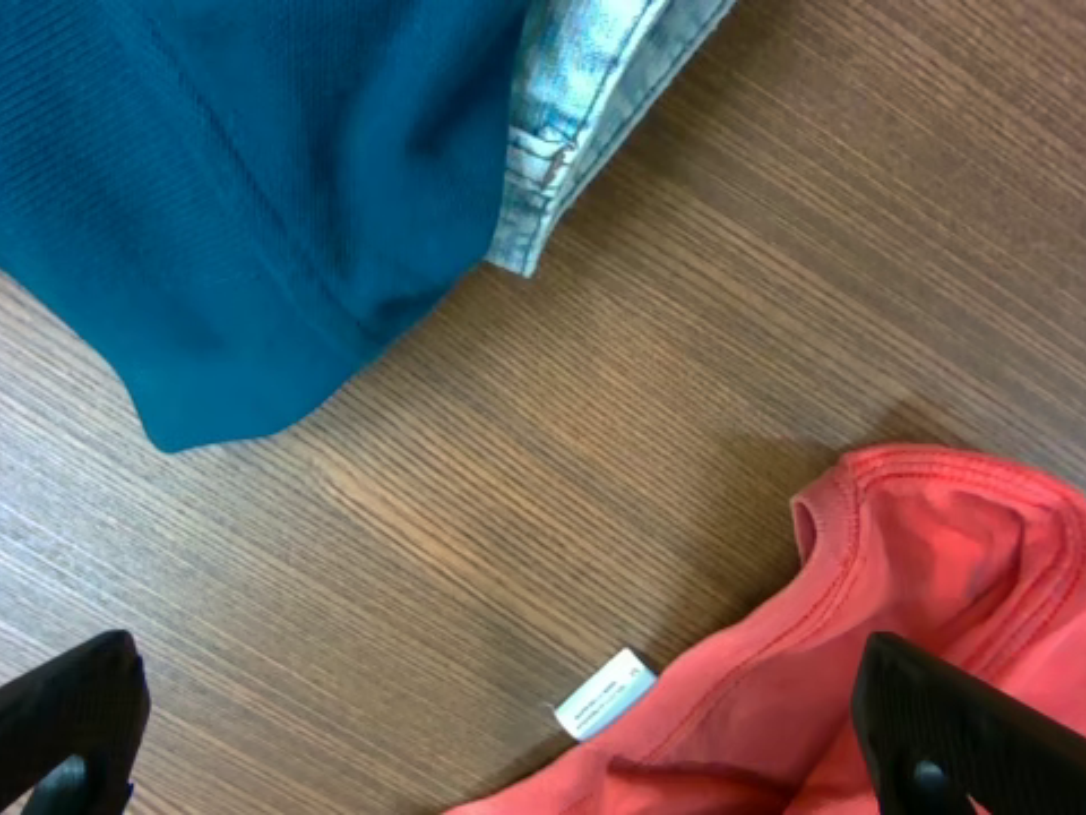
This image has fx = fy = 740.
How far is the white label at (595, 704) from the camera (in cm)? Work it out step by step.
Actual span: about 3.4 cm
Edges: (566, 731), (644, 662)
Span in pixels = sqrt((644 - 566)^2 + (731 - 662)^2) = 104 px
Depth = focal length * actual span / span in pixels = 740 * 3.4 / 104 = 24.2 cm
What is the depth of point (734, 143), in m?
0.208
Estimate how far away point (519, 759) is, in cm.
24.2
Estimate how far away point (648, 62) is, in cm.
18.2
